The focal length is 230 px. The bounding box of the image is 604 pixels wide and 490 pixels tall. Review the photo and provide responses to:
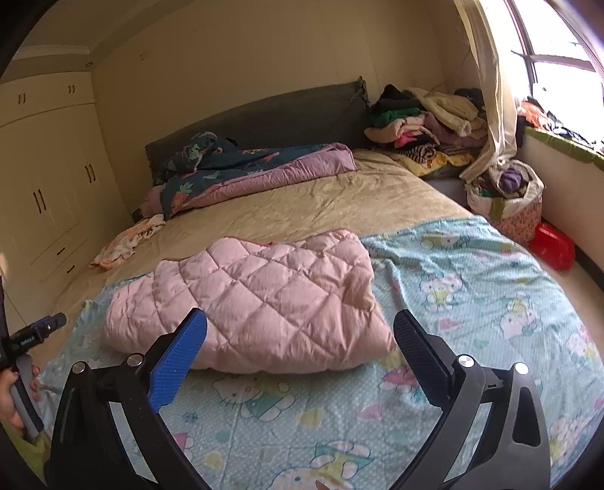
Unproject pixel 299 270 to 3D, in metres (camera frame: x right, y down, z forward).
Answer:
(-0.002, 0.035, 0.365)

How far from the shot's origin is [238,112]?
1.73 metres

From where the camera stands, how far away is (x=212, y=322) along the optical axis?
29.7 cm

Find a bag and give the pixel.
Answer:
(510, 196)

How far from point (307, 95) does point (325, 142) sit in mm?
479

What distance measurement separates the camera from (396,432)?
183 millimetres

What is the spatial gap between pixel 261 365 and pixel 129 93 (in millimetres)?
2930

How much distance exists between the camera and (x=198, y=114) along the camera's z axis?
182.1 cm

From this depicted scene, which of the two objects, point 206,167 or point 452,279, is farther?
point 206,167

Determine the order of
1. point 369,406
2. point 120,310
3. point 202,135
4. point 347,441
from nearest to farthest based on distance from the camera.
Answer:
point 347,441 < point 369,406 < point 120,310 < point 202,135

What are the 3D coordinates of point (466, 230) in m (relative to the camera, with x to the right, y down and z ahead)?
(0.421, -0.044, 0.479)

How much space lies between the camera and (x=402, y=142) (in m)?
1.30

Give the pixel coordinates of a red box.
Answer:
(553, 245)

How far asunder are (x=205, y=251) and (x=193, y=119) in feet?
6.75

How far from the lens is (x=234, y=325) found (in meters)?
0.29

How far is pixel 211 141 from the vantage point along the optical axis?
52.46 inches

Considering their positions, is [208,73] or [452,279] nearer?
[452,279]

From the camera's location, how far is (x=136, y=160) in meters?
1.98

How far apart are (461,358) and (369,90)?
7.590 feet
